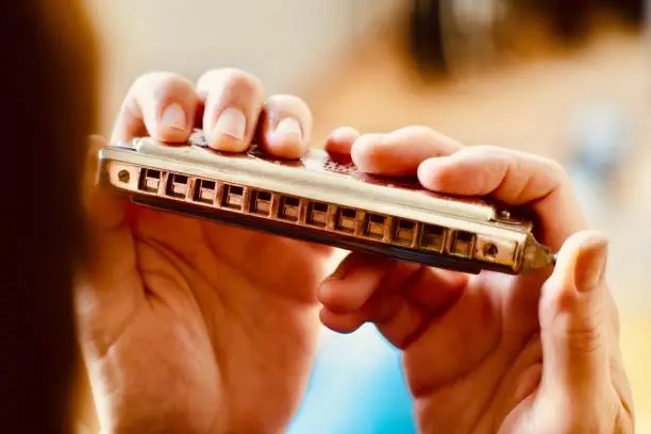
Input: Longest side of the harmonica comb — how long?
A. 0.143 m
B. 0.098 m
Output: A
